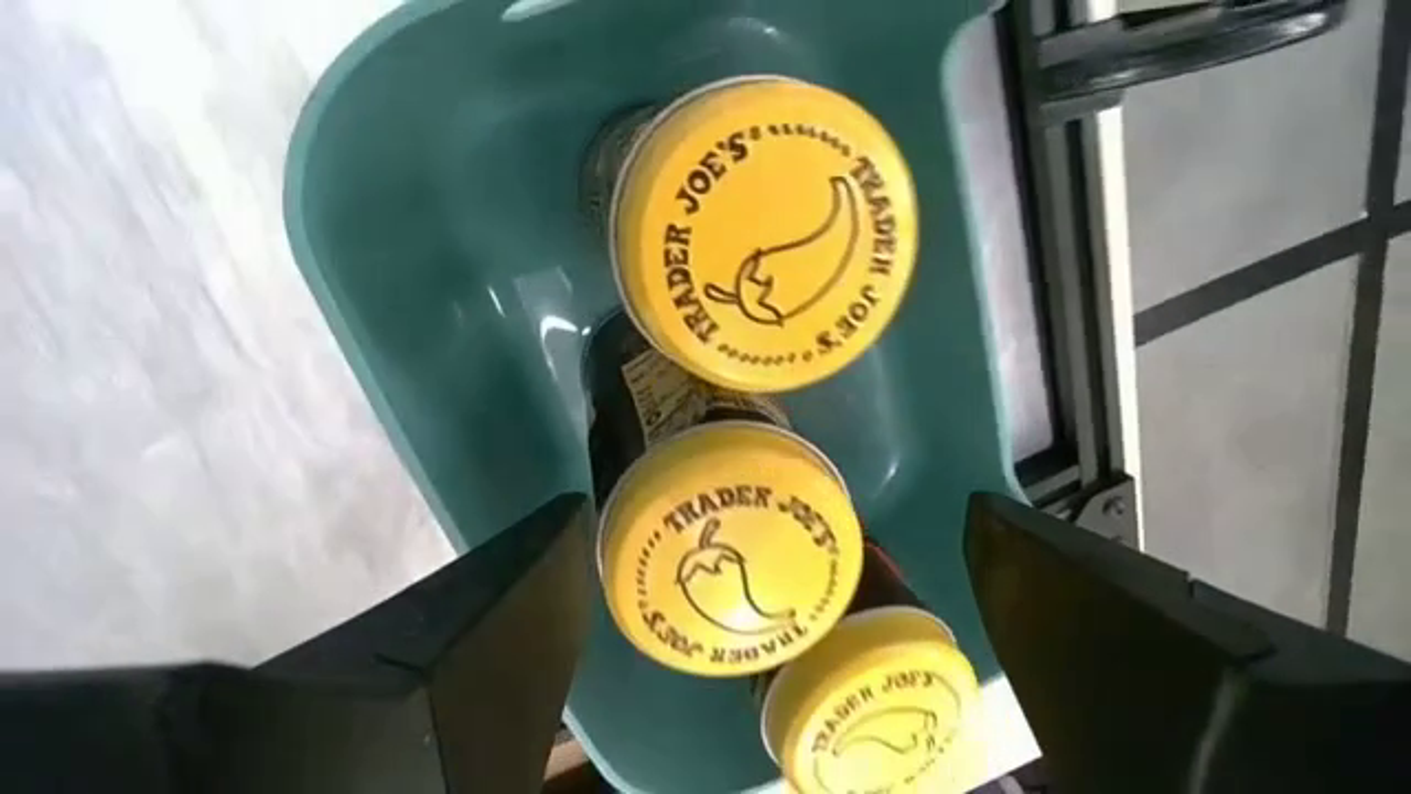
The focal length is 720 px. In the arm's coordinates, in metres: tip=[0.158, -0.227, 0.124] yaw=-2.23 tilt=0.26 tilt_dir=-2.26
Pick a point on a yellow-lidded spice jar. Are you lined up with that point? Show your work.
Yellow-lidded spice jar: pixel (728, 519)
Where the gripper would land: (755, 479)
Offset right in the image ≈ -0.005 m
Offset up in the image ≈ -0.006 m
Image right, in the arm's axes = (cos(yaw), sin(yaw)) = (cos(-2.23), sin(-2.23)) = (-0.612, -0.790)
Image up, in the arm's axes = (-sin(yaw), cos(yaw)) = (0.790, -0.612)
Move = offset right × image right + offset up × image up = -0.005 × (-0.612, -0.790) + (-0.006) × (0.790, -0.612) = (-0.002, 0.008) m
New position = tip + move = (0.158, -0.227) + (-0.002, 0.008) = (0.156, -0.219) m
Length of the move = √((-0.002)² + 0.008²) = 0.008 m
Lined up (within 0.02 m)? 0.008 < 0.02, so yes
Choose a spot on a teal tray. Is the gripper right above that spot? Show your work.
Teal tray: pixel (448, 243)
Where the gripper would land: (755, 479)
Offset right in the image ≈ -0.054 m
Offset up in the image ≈ 0.026 m
Image right, in the arm's axes = (cos(yaw), sin(yaw)) = (cos(-2.23), sin(-2.23)) = (-0.612, -0.790)
Image up, in the arm's axes = (-sin(yaw), cos(yaw)) = (0.790, -0.612)
Move = offset right × image right + offset up × image up = -0.054 × (-0.612, -0.790) + 0.026 × (0.790, -0.612) = (0.054, 0.027) m
New position = tip + move = (0.158, -0.227) + (0.054, 0.027) = (0.212, -0.200) m
Length of the move = √(0.054² + 0.027²) = 0.060 m
Lined up (within 0.02 m)? 0.060 ≥ 0.02, so no
